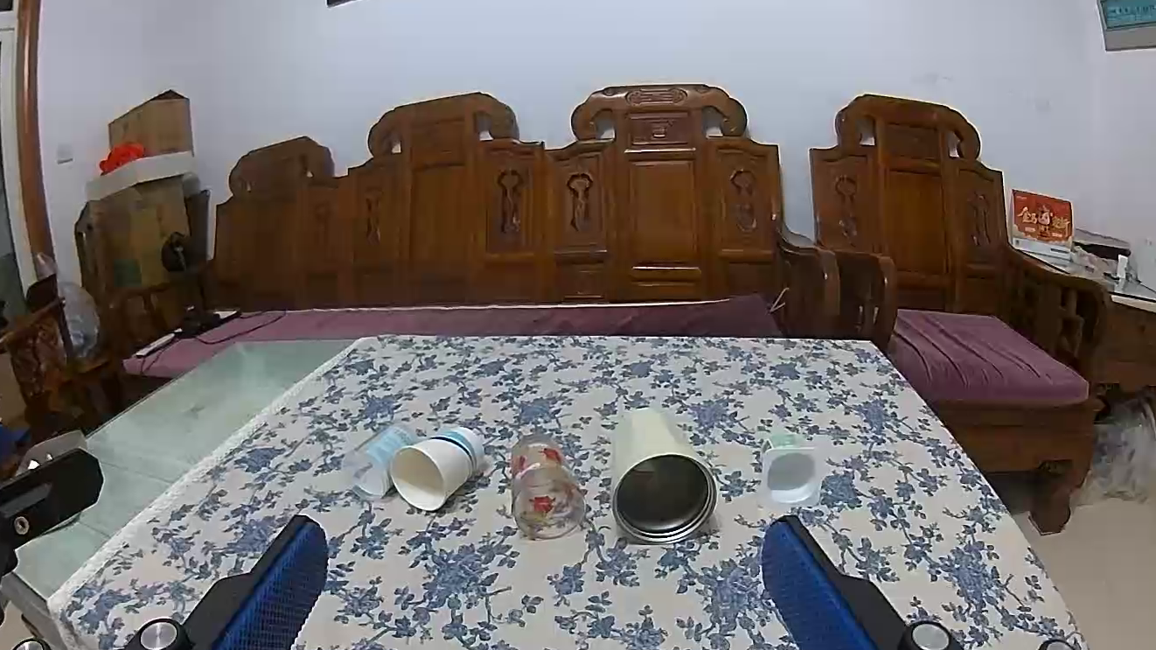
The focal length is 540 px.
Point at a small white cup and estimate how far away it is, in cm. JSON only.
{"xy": [433, 468], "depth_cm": 50.5}
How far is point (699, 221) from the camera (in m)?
1.475
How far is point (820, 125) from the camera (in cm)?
134.5
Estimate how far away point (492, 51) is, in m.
1.501
